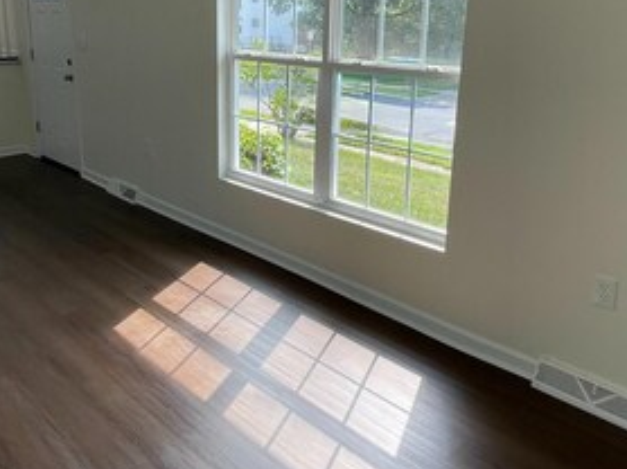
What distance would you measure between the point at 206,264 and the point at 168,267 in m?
0.22

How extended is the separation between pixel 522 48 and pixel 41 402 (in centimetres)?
222

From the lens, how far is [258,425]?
2147mm

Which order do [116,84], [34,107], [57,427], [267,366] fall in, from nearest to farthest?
[57,427], [267,366], [116,84], [34,107]

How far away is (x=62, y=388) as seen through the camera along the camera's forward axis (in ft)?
7.43

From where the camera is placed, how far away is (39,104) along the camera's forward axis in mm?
5227

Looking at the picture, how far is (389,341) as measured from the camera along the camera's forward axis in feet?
8.79

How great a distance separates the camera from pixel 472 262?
2501 millimetres

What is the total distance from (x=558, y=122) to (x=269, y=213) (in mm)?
1683

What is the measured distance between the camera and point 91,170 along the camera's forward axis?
476 cm

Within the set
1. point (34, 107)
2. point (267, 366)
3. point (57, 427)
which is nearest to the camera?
point (57, 427)

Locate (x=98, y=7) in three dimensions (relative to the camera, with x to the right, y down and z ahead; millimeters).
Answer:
(-1627, -1712, 4001)

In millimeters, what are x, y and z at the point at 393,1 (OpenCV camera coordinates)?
(351, -1054, 2476)

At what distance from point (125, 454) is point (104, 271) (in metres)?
1.46

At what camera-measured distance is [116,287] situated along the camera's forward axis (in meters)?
3.06

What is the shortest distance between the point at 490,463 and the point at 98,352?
5.20ft

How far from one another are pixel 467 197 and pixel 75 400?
5.70 feet

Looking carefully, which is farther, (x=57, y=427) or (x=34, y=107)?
(x=34, y=107)

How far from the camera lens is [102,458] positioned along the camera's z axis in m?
1.96

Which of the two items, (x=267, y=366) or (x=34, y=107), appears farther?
(x=34, y=107)

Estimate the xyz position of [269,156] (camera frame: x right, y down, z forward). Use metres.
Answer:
(-0.27, -0.48, 3.33)

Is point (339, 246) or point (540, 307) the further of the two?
point (339, 246)

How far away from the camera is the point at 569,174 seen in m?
2.13
